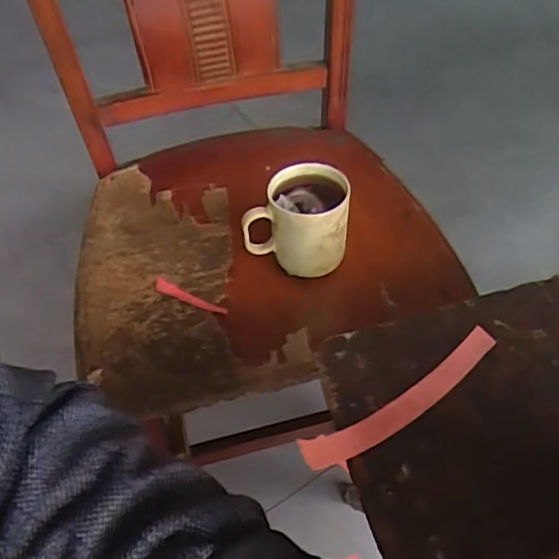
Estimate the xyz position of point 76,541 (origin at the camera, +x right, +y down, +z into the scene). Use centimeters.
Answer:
(-8.8, 11.4, 24.6)

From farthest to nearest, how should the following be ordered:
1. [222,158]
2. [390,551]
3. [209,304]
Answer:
[222,158] → [209,304] → [390,551]

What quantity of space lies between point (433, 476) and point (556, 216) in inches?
46.43

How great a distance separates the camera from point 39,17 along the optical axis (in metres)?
0.677

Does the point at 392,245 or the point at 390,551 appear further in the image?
the point at 392,245

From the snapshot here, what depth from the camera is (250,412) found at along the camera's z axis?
0.720 metres

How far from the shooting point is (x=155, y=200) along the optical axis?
0.752 meters

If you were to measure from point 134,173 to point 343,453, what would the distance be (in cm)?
57.0

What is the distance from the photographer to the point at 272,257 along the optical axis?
0.634 metres

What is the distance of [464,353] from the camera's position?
0.343m

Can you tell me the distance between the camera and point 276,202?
0.579 meters

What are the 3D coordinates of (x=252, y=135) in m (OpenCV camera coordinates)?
(-0.039, -0.210, 0.838)

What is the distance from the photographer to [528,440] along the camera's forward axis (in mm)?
326

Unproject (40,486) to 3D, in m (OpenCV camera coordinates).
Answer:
(-0.112, 0.097, 0.266)

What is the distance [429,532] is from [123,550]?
0.528 ft

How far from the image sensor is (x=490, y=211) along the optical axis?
1.313 metres

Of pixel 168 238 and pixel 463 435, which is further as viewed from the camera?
pixel 168 238

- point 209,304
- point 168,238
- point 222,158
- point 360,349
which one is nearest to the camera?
point 360,349

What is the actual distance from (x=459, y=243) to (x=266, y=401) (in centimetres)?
73.9

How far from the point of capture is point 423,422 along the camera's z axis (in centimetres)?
33.8

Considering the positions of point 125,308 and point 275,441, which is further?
point 275,441

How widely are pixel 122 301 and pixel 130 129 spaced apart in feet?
0.994

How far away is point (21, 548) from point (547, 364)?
31.2cm
